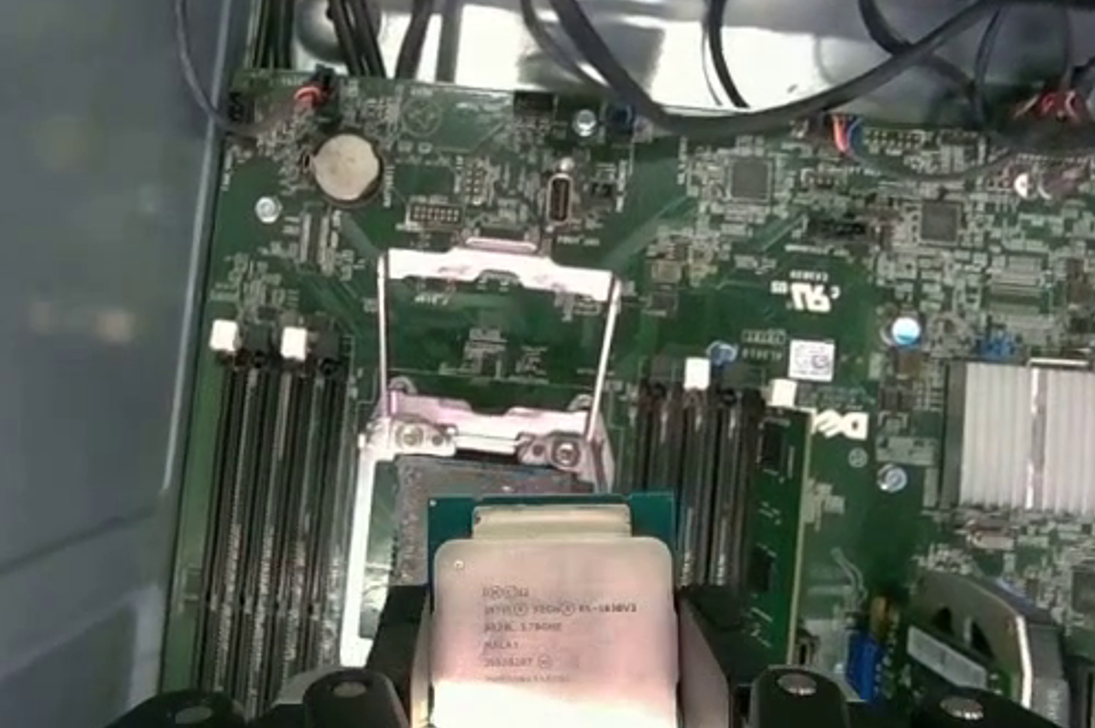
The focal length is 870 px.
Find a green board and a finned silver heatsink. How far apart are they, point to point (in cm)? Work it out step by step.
Green board: pixel (769, 255), depth ≈ 26.4 cm
Finned silver heatsink: pixel (1032, 430), depth ≈ 24.6 cm
Offset across the image ≈ 8.7 cm
Depth offset = 26.4 − 24.6 = 1.8 cm
Straight-line distance = √(offset across the image² + depth offset²) = √(8.7² + 1.8²) = 8.9 cm
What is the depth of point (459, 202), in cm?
26.8
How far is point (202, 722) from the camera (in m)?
0.104
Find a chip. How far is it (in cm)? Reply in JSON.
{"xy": [940, 218], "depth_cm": 26.3}
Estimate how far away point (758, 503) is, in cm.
24.6
